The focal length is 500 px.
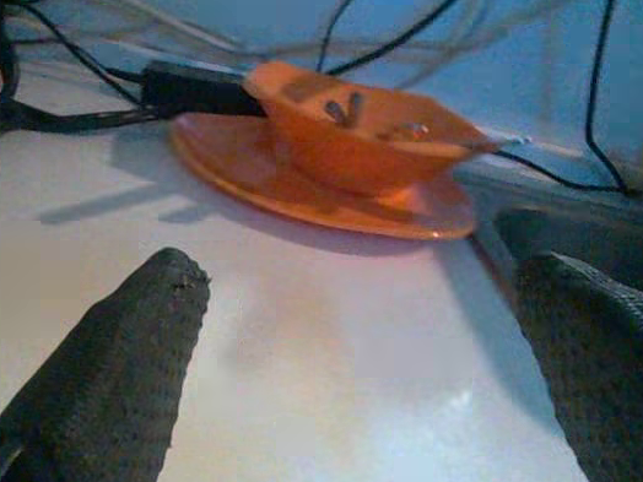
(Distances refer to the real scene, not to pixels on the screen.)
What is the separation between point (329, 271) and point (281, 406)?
0.351ft

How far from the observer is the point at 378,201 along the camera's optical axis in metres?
0.373

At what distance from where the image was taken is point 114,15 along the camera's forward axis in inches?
18.46

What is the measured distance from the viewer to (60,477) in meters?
0.055

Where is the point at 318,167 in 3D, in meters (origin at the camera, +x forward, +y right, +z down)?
(0.358, -0.002, -0.053)

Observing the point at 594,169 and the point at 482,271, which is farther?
the point at 594,169

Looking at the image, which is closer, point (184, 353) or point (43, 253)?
point (184, 353)

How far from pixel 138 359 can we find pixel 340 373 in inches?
5.89

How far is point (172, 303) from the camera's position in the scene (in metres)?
0.083

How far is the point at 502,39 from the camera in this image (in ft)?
1.625

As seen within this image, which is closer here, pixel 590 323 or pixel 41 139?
pixel 590 323

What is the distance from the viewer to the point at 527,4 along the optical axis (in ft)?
1.555

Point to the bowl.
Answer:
(351, 142)

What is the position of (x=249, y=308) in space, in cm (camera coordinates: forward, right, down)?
(23.1, -3.4, 3.2)

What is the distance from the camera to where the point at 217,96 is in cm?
45.9

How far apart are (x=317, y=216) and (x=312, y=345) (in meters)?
0.112

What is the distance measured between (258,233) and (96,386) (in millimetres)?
236

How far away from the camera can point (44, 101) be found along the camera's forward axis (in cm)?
39.5
